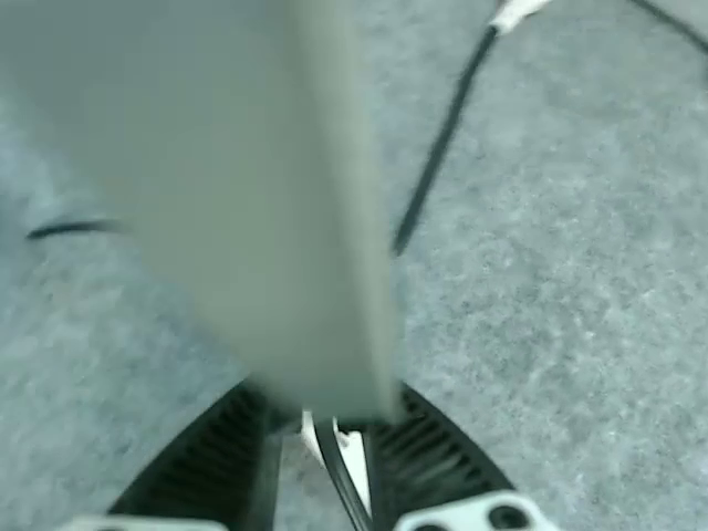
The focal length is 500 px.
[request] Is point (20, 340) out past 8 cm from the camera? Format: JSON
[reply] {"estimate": true}
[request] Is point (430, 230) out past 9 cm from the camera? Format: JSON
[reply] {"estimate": true}
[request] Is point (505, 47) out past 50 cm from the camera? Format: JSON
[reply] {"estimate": false}
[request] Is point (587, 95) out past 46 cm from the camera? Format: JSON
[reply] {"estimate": false}
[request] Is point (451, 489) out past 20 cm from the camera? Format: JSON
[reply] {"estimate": false}
